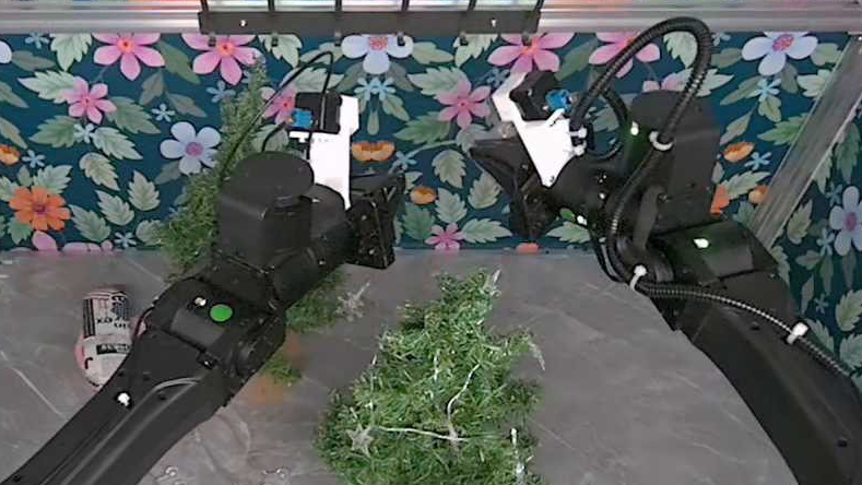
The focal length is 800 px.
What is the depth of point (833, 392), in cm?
51.3
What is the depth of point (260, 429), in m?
1.03
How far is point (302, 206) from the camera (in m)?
0.56
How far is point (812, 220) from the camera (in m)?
1.12
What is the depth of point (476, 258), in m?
1.24
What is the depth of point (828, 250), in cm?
108.8
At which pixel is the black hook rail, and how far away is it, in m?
(473, 21), 0.934 m
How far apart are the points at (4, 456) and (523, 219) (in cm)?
71.9
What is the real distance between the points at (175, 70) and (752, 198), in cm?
85.5
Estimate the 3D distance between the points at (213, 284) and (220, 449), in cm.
45.6
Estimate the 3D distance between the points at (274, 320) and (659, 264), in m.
0.29
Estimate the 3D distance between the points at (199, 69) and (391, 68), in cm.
24.6
